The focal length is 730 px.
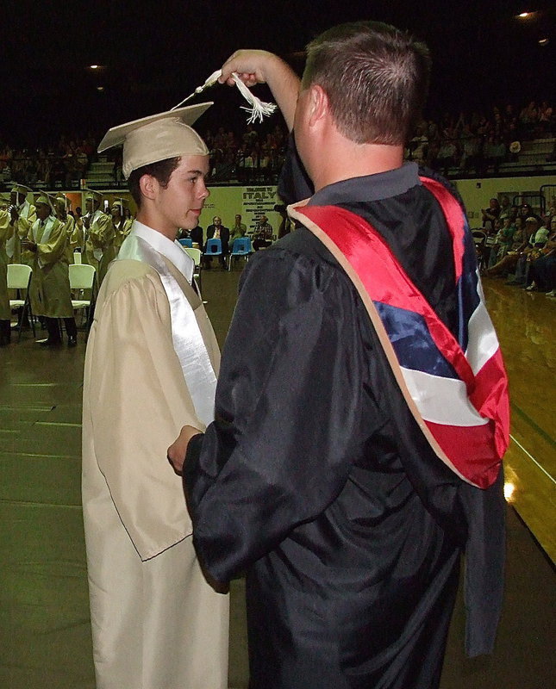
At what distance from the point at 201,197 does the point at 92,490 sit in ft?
2.71

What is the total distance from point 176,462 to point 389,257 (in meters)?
0.47

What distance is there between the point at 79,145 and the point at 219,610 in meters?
23.5

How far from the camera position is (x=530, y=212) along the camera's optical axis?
13.8 meters

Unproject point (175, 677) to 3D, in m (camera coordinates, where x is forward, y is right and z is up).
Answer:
(1.83, -0.26, -0.83)

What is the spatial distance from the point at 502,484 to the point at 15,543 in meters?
2.43

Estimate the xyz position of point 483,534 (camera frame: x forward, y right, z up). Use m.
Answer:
(1.15, 0.32, -0.30)

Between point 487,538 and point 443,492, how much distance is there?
5.5 inches

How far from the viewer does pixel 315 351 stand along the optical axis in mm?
960

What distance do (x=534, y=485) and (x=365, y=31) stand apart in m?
3.16

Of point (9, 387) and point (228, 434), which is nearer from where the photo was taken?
point (228, 434)

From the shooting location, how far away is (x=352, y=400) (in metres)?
0.98

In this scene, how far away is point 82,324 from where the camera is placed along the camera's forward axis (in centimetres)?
987

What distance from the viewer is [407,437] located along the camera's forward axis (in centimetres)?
102

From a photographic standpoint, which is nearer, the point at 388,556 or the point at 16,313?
the point at 388,556

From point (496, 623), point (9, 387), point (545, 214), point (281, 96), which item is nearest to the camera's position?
point (496, 623)

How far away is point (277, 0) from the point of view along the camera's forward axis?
13695 mm

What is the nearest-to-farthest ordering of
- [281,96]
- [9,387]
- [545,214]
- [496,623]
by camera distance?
[496,623] < [281,96] < [9,387] < [545,214]

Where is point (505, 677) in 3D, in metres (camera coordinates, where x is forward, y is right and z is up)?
(2.19, 0.68, -0.99)

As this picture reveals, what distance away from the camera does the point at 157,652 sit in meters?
1.75

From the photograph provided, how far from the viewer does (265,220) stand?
64.0ft

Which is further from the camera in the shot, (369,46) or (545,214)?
(545,214)

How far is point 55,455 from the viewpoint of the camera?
13.8 feet
